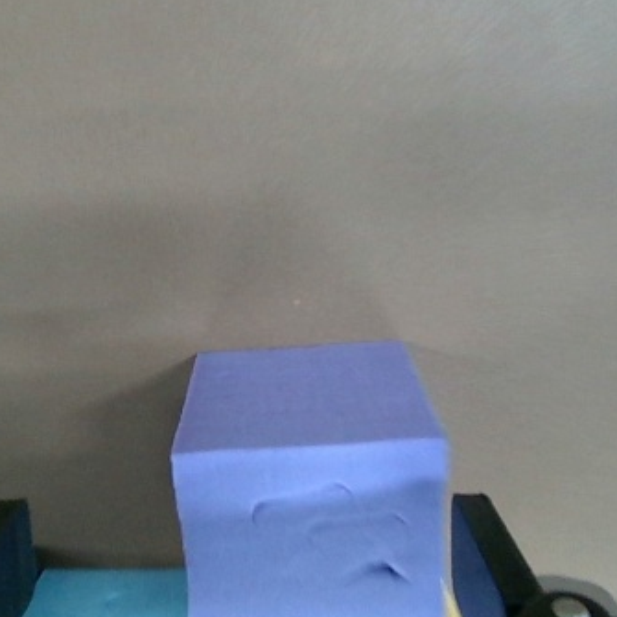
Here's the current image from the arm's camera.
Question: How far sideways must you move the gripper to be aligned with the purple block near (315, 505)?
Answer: right: 1.6 centimeters

